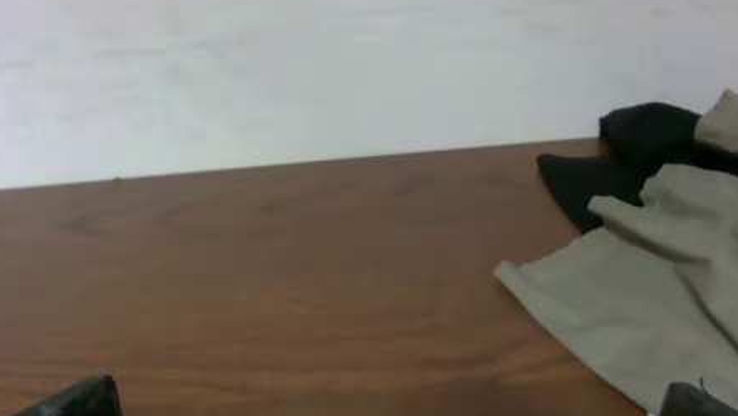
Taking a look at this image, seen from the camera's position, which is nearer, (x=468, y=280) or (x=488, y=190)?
(x=468, y=280)

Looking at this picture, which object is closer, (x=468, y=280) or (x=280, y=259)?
(x=468, y=280)

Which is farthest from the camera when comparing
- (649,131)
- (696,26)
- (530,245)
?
(696,26)

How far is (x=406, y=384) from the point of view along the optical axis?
1.050 feet

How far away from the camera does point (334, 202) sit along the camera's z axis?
53.5 centimetres

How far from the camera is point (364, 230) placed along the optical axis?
0.480m

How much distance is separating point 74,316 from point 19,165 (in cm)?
31.3

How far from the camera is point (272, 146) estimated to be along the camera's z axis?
2.024ft

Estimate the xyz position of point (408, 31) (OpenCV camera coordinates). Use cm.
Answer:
(4.0, -17.7, 55.0)

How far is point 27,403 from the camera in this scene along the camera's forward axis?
1.125 ft

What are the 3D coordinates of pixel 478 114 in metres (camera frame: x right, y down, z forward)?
(0.120, -0.101, 0.590)

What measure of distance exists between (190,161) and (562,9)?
430 millimetres

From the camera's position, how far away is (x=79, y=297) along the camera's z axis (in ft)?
1.434

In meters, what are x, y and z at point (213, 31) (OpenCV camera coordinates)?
(-0.156, -0.178, 0.558)

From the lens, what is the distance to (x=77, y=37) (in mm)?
567

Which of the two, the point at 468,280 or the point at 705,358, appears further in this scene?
the point at 468,280

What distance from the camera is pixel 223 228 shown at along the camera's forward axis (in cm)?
51.1

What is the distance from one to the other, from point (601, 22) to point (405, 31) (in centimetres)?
19.6

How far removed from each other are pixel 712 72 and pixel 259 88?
0.478m

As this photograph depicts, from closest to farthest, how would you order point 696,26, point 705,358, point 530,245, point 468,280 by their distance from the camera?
point 705,358 → point 468,280 → point 530,245 → point 696,26

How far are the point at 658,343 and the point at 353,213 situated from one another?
0.283m

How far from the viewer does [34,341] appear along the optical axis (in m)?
0.396

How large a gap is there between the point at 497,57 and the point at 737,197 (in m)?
0.269
